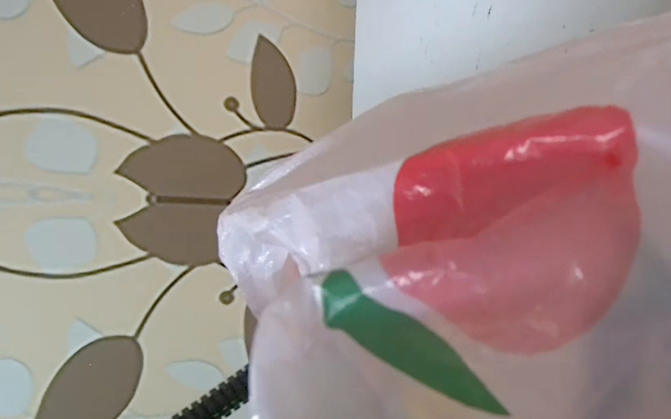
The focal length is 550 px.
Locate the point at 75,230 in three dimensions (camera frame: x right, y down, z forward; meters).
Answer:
(-0.290, 0.027, 0.756)

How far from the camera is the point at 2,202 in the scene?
2.407ft

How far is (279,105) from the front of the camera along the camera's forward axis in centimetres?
82.1

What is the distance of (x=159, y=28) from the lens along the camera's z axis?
0.767 metres

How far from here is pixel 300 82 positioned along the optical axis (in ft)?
2.710

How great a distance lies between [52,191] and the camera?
74.6 cm

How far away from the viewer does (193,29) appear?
77.8cm

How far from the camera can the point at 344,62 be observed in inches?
33.31

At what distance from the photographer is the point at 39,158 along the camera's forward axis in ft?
2.430

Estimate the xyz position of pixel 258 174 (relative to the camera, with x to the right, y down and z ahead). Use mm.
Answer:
(-93, -42, 817)

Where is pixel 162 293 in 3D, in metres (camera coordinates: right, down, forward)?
(-0.208, 0.104, 0.791)

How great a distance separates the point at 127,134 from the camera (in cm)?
76.5
